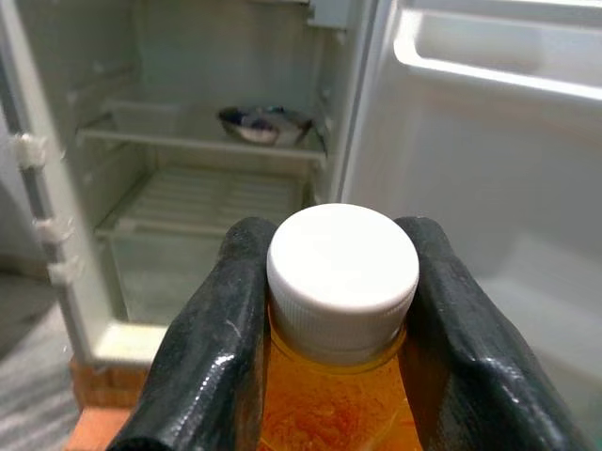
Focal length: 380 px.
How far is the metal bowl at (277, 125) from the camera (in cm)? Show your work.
Physical size: about 14.2 cm
Endpoints: (223, 125), (311, 125)
Size in the image = 311 - 223 = 88 px
Distance = focal length * physical size / size in the image = 380 * 14.2 / 88 = 61.3 cm
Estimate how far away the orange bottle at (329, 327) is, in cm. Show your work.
Physical size: about 2.4 cm
Endpoints: (272, 327), (402, 327)
Size in the image = 402 - 272 = 130 px
Distance = focal length * physical size / size in the image = 380 * 2.4 / 130 = 7.0 cm
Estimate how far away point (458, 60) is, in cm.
29.5
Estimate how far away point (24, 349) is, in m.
0.972
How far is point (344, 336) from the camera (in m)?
0.065
